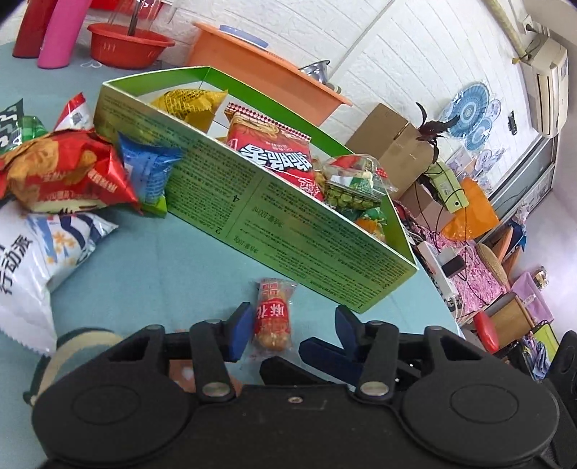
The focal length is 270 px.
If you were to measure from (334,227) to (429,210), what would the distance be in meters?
0.85

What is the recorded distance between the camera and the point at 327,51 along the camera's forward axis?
55.2cm

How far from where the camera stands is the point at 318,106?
41.7cm

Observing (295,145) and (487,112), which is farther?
(487,112)

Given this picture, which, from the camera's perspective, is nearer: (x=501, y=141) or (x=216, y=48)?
(x=216, y=48)

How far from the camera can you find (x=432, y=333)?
3.36 inches

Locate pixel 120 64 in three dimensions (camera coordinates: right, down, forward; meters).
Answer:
(-0.288, -0.301, 0.293)

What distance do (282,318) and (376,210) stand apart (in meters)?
0.13

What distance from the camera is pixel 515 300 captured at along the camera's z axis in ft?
5.78

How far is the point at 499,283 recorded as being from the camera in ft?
4.63

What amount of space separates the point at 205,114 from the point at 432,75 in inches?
35.43

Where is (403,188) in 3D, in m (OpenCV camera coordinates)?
(0.381, -0.206, 0.878)

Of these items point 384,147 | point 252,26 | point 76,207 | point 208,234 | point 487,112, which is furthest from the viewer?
point 487,112

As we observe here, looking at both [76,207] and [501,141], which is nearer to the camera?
[76,207]

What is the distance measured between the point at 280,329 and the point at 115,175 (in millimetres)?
119

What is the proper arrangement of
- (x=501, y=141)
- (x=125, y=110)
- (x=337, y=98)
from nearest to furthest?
(x=125, y=110) → (x=337, y=98) → (x=501, y=141)

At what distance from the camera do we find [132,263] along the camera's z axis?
0.14 m

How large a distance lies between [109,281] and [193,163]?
0.09 metres

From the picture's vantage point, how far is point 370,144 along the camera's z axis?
762 millimetres

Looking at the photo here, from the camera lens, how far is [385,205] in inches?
11.28

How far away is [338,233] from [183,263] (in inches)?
4.07

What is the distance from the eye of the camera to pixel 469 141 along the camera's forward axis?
104.6 cm

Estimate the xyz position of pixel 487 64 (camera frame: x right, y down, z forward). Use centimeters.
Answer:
(78.0, -74.4, 68.4)
